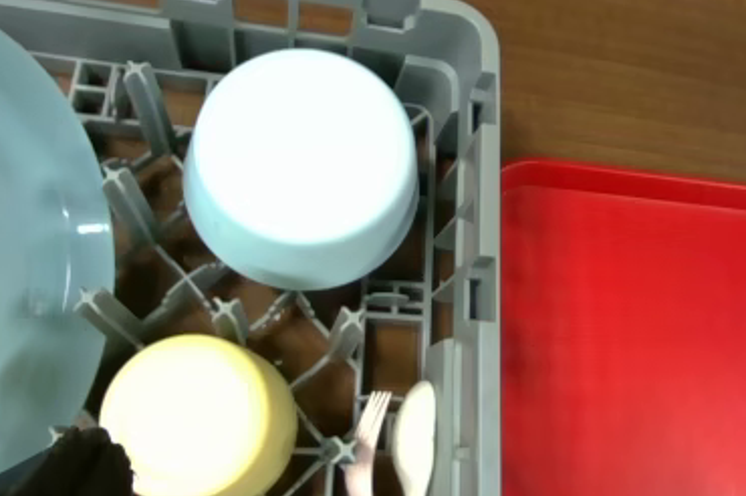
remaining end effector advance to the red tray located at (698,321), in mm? 273 mm.
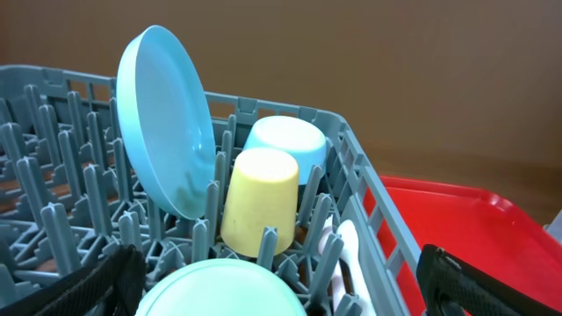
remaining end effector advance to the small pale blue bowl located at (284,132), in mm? 261 mm.
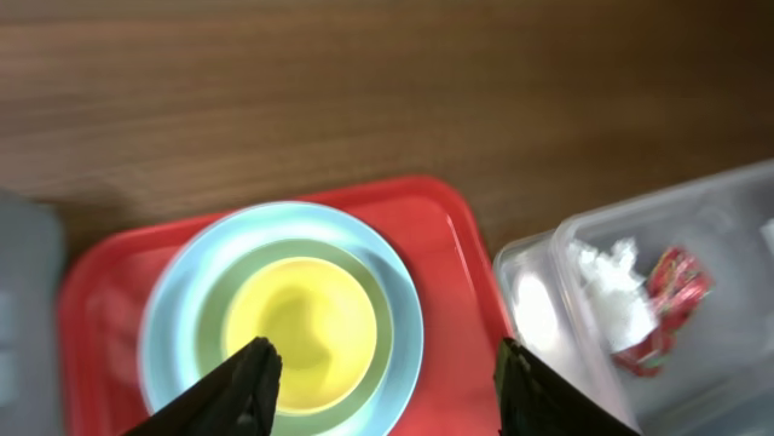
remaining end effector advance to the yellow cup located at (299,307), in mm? 155 mm.
